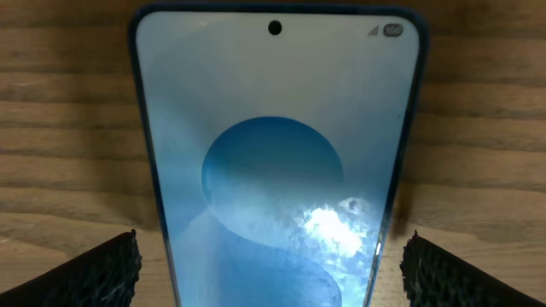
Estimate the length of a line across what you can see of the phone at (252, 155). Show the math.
Physical size ≈ 7.6 cm
Opposite edges: (149, 155), (402, 155)
Apparent size = 402 - 149 = 253 px
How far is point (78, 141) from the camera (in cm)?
9.0
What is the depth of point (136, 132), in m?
0.089
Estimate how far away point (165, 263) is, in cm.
11.1
